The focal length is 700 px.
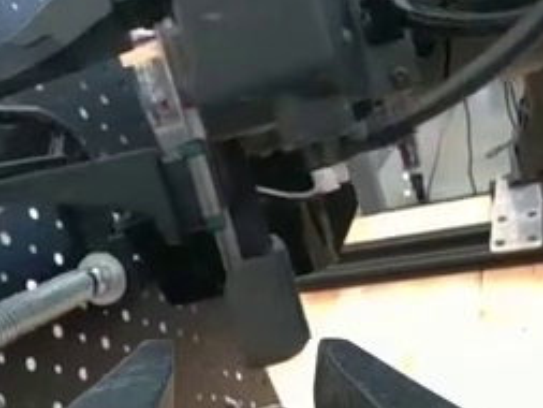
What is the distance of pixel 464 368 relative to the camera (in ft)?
2.054

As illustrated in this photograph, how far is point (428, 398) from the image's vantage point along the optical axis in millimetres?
82

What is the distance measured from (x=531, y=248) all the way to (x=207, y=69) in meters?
0.656

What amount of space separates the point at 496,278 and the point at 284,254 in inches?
23.24

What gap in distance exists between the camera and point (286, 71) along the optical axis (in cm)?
15.2

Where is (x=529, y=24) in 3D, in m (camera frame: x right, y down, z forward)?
(0.068, -0.047, 0.197)

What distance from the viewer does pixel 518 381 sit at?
59.1 cm

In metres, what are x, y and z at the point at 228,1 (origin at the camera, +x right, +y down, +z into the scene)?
(-0.010, -0.043, 0.152)

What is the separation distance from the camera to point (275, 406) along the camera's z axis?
19.81 inches

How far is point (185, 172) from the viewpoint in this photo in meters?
0.201

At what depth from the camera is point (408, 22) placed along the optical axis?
0.201 meters

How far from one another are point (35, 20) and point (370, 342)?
0.561 meters

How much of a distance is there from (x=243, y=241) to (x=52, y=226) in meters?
0.100

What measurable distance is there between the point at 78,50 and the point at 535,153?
1.891 ft

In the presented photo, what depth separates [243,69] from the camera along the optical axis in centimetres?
15.3

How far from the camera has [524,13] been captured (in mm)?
205

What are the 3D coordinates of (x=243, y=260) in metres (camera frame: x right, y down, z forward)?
(-0.009, 0.017, 0.200)
